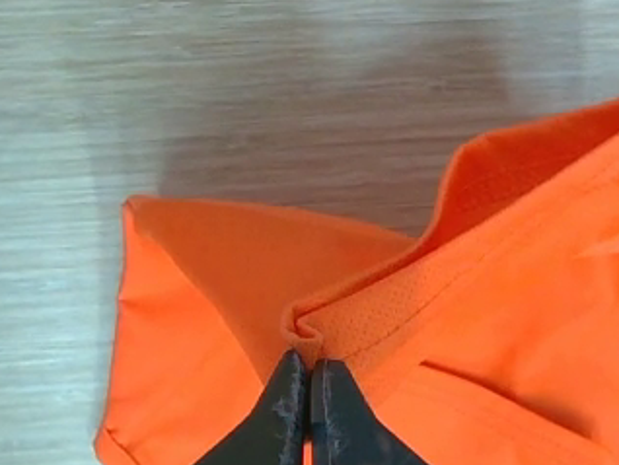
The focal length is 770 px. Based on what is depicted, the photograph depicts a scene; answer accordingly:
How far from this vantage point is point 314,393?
119mm

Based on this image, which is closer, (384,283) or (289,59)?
(384,283)

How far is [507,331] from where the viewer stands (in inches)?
12.25

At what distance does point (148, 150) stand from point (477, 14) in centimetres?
13.1

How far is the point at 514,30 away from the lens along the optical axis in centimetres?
28.3

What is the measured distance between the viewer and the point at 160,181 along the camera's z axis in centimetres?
29.4

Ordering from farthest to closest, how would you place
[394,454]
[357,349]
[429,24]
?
[429,24] → [357,349] → [394,454]

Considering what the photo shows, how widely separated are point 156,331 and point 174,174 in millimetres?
64

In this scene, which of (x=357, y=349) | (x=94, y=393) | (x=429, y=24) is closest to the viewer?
(x=357, y=349)

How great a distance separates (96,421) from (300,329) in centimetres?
19.1

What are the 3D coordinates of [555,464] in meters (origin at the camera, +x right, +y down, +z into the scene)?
(0.108, 0.102, 0.327)

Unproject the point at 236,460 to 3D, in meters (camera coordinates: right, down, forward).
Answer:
(-0.009, 0.027, 0.089)

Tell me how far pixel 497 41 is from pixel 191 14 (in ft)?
0.367

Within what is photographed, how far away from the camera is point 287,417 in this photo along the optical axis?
0.104 m

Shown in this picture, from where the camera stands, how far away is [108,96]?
0.936 ft

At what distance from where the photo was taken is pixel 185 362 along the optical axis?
0.309 metres

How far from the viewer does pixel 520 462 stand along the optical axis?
1.075ft

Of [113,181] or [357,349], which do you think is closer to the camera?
[357,349]

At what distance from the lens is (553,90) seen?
289 mm

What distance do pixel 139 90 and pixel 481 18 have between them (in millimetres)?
128

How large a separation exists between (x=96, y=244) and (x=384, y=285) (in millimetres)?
158

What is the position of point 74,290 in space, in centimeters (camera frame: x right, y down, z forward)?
(-9.3, 2.3, 30.4)
